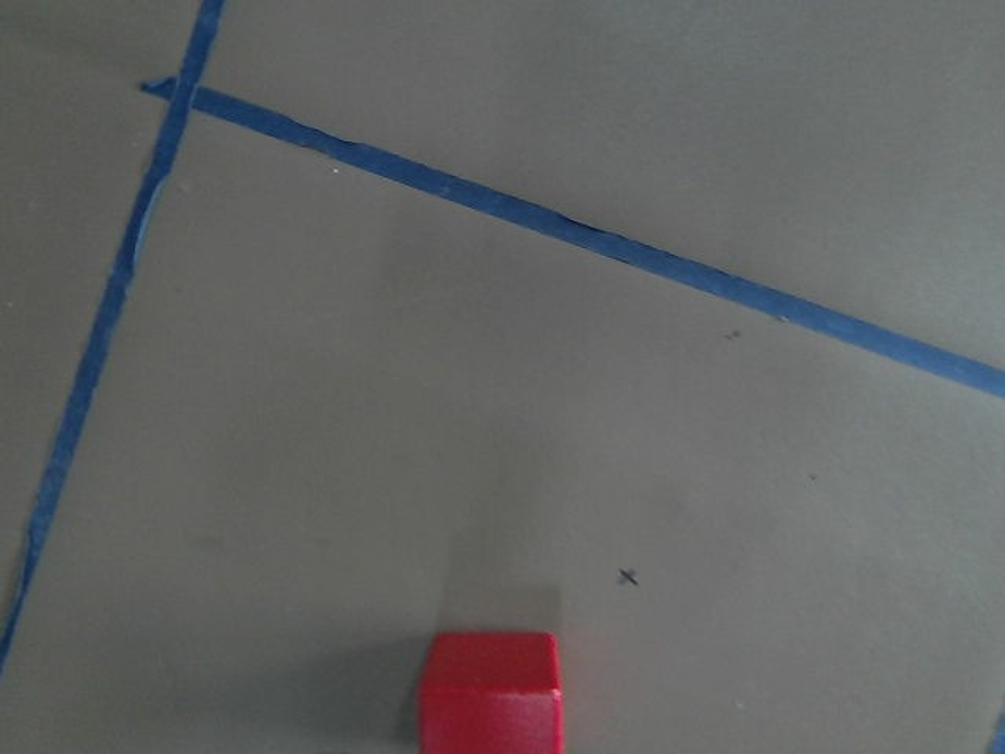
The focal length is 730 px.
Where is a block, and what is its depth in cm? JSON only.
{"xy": [490, 687], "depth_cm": 25.8}
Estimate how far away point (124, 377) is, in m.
0.298
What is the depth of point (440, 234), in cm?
29.4
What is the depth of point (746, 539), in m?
0.296
